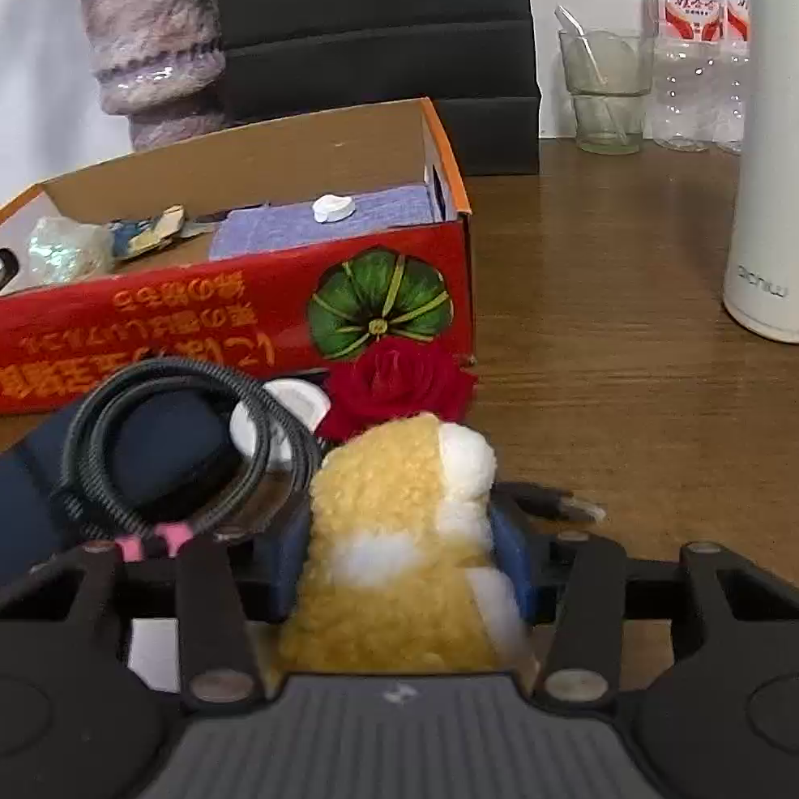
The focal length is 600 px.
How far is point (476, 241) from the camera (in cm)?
36.3
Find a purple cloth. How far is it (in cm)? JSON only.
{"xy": [254, 229], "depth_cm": 38.4}
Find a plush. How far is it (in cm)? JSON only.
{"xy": [402, 588], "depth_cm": 10.5}
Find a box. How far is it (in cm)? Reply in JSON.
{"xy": [33, 347], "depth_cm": 24.4}
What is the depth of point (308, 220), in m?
0.40
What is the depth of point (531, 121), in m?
0.42
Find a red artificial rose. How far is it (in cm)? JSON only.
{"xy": [398, 376], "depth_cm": 20.7}
